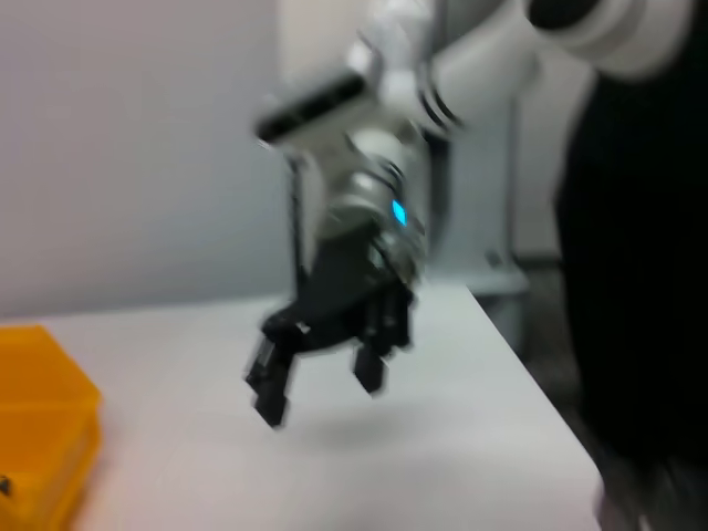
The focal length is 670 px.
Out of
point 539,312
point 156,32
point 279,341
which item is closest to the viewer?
point 279,341

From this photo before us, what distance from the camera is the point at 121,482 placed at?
504mm

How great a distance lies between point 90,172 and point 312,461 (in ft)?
1.69

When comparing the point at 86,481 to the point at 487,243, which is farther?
the point at 487,243

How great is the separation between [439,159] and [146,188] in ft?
4.34

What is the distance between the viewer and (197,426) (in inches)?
22.48

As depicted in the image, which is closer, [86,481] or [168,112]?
[86,481]

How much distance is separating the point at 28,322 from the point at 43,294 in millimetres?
50

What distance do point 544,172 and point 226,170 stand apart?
2.30 m

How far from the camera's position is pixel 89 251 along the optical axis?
34.31 inches

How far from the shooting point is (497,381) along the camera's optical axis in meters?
0.61

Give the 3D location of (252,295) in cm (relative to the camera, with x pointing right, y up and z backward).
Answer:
(-13.4, -4.0, -96.1)

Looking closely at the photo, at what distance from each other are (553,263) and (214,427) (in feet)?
9.05

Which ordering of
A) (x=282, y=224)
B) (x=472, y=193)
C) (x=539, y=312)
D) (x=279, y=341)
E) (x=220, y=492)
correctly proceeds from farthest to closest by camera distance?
1. (x=539, y=312)
2. (x=472, y=193)
3. (x=282, y=224)
4. (x=220, y=492)
5. (x=279, y=341)

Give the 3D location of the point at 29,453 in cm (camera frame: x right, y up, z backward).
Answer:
(-23.5, -13.7, -50.5)

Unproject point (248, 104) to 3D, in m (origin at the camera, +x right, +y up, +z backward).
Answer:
(-0.128, 0.214, -0.880)

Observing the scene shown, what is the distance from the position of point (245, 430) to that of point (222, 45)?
0.51 metres

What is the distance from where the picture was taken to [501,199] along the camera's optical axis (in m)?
2.16

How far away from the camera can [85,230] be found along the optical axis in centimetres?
86.2

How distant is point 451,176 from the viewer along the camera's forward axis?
2.08 metres

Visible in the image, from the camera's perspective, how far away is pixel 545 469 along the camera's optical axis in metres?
0.49

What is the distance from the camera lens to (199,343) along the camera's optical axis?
2.376 feet

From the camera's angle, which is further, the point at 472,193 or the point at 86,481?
the point at 472,193
